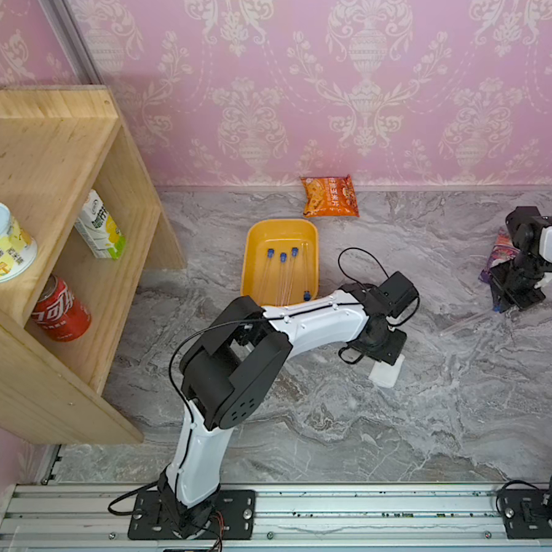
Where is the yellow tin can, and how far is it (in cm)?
(10, 251), 52.7 cm
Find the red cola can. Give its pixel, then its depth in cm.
(56, 311), 66.2 cm
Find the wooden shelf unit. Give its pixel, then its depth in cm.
(11, 294), 53.1 cm
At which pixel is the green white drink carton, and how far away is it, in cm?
(105, 241), 78.7 cm
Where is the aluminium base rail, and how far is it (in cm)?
(457, 528), 74.4 cm
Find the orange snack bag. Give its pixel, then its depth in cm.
(334, 195), 116.6 cm
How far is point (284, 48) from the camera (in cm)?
96.3
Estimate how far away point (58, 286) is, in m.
0.658
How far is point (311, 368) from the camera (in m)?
0.919
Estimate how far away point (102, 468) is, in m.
0.807
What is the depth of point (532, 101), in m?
1.055
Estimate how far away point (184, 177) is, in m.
1.248
